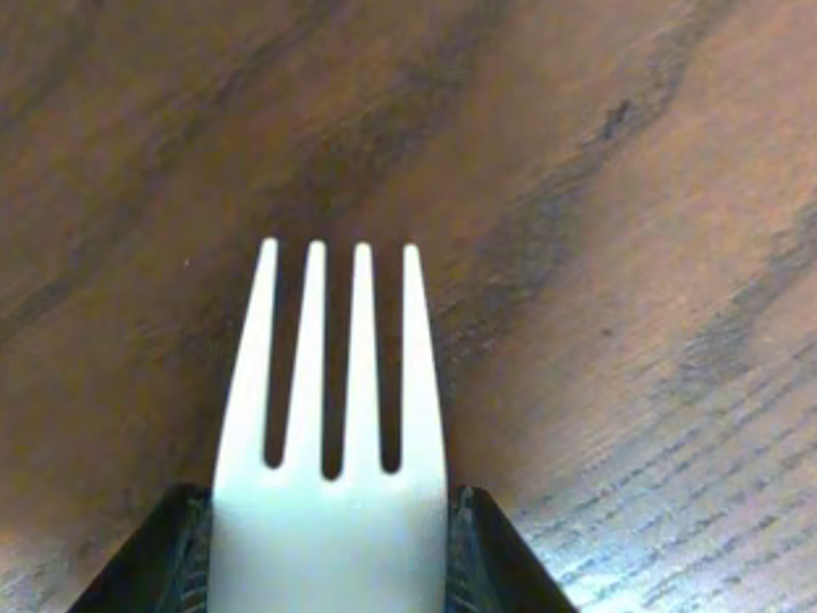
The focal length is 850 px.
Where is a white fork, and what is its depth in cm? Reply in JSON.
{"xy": [326, 561], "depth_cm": 8.7}
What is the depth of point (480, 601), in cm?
6.9
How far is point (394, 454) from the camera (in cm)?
9.2
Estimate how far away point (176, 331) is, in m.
0.10
